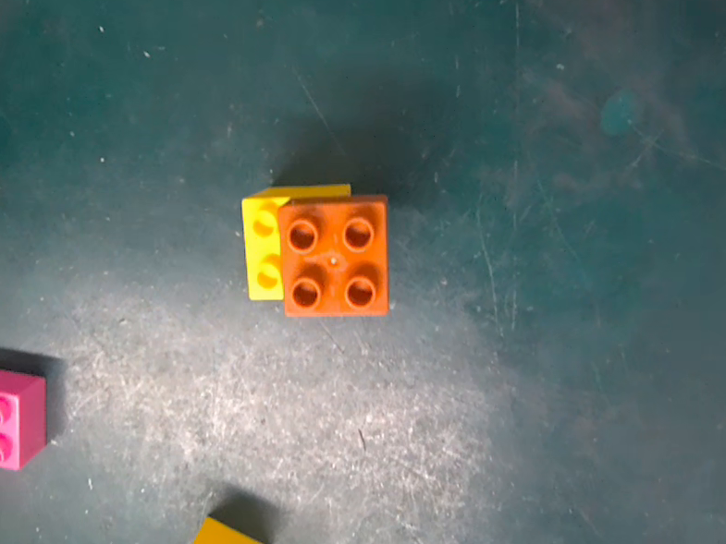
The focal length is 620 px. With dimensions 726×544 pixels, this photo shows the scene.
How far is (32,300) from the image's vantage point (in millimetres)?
256

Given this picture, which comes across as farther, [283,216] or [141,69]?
[141,69]

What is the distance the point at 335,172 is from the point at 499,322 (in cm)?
8.3

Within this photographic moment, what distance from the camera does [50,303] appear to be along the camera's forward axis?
0.26 m

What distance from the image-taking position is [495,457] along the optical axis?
25.4 cm

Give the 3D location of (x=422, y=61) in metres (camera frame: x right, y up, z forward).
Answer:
(0.021, 0.070, 0.229)

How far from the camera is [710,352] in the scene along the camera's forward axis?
9.45 inches

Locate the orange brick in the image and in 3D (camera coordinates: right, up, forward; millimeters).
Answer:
[333, 256], at (-9, 4, 184)

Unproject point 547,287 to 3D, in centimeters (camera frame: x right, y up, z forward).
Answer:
(6.9, -0.6, 24.0)

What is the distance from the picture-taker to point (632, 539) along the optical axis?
25.6 cm

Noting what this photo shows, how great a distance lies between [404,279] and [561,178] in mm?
66

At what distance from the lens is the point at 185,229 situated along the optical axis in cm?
24.6

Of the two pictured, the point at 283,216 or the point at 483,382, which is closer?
the point at 283,216

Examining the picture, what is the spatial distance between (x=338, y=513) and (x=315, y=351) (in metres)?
0.07

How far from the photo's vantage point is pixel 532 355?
245mm

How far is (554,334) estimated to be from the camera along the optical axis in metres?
0.24

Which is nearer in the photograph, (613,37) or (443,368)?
(613,37)

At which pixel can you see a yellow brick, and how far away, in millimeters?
(259, 245), 205 millimeters

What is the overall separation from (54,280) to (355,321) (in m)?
0.13
